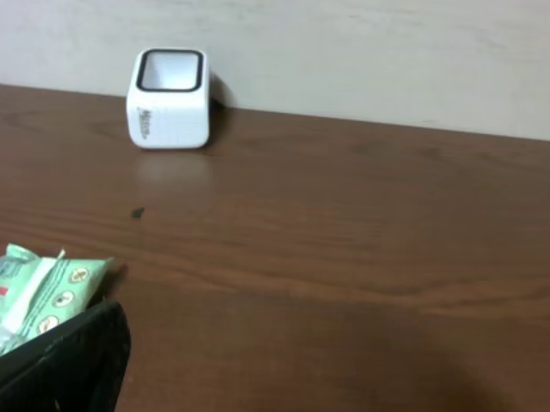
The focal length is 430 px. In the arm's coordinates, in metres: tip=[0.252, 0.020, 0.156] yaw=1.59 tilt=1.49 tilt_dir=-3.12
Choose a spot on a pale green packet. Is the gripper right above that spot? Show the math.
Pale green packet: pixel (33, 290)
Where the gripper would land: below the picture
Gap right in the picture ~ -0.185 m
Gap up in the picture ~ 0.132 m
Picture right, in the arm's axes = (cos(yaw), sin(yaw)) = (cos(1.59), sin(1.59)) = (-0.019, 1.000)
Picture up, in the arm's axes = (-sin(yaw), cos(yaw)) = (-1.000, -0.019)
Move = gap right * picture right + gap up * picture up = -0.185 * (-0.019, 1.000) + 0.132 * (-1.000, -0.019) = (-0.128, -0.188) m
Target = tip + move = (0.252, 0.020) + (-0.128, -0.188) = (0.124, -0.168) m
Distance to move = sqrt((-0.128)**2 + (-0.188)**2) = 0.227 m
Lined up (within 0.02 m)? 0.227 >= 0.02, so no
